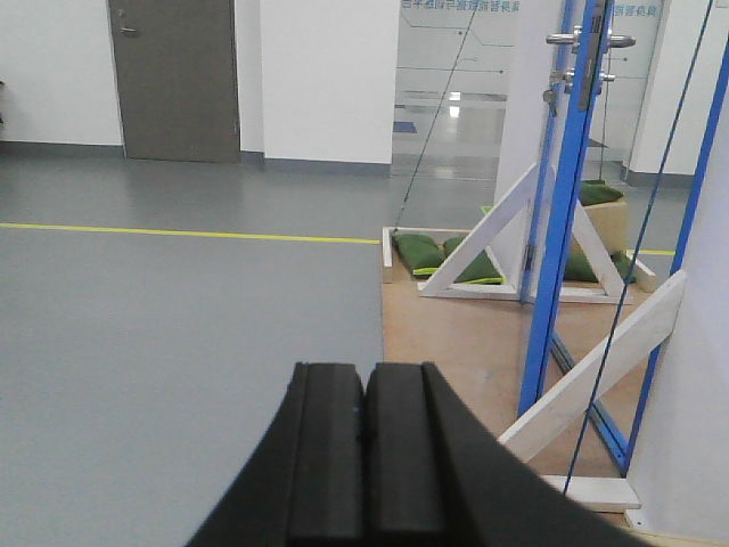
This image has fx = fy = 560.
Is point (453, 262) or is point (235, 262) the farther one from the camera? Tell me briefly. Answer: Measured from the camera, the farther of point (453, 262) and point (235, 262) is point (235, 262).
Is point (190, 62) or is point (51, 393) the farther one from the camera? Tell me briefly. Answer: Measured from the camera, the farther of point (190, 62) and point (51, 393) is point (190, 62).
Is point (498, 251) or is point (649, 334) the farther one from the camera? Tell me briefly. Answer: Measured from the camera, the farther of point (498, 251) and point (649, 334) is point (498, 251).
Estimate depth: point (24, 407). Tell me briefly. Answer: The camera is separated from point (24, 407) by 1.59 meters.
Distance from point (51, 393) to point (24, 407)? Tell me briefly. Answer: Point (24, 407) and point (51, 393) sit about 0.08 meters from each other.
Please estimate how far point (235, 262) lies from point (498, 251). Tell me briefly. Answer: As the crow flies, point (235, 262) to point (498, 251) is 1.23 meters.
